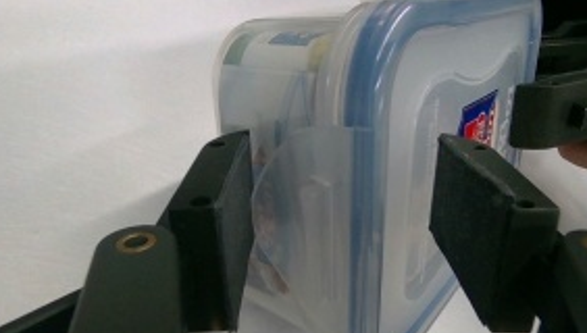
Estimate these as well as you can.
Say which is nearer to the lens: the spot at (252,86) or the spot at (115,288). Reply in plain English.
the spot at (115,288)
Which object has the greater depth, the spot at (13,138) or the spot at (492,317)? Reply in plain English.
The spot at (13,138) is further.
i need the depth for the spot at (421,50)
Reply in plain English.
About 105 mm.
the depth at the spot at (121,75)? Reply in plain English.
I'd say 158 mm.
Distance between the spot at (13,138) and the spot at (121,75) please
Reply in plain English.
Close to 42 mm.
